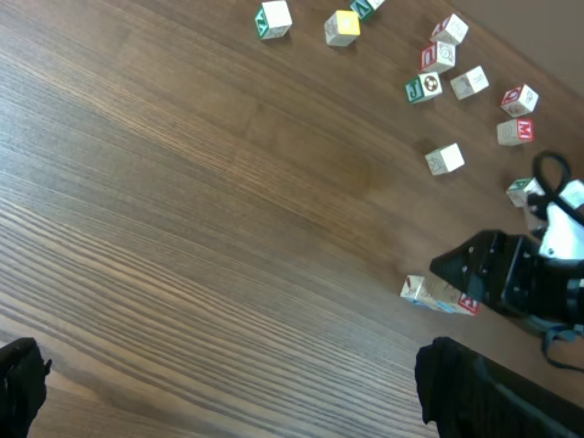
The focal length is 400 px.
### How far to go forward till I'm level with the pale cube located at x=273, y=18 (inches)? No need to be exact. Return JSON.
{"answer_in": 17}

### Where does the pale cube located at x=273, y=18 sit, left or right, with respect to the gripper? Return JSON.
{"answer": "right"}

